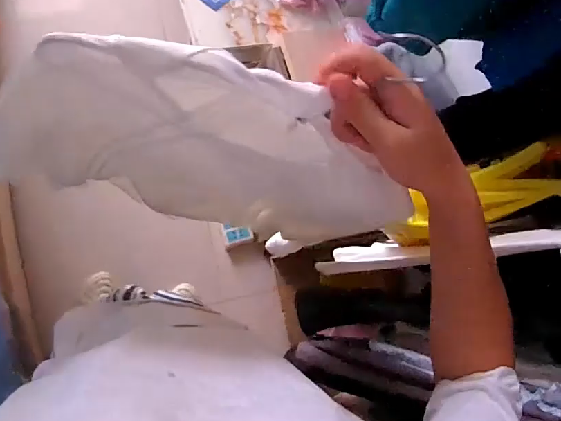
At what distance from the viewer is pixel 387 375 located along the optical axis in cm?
77.8

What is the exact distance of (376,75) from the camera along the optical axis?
259 millimetres

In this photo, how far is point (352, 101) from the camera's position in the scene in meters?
0.270

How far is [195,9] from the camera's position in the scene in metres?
1.026

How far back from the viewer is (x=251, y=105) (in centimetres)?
29.9
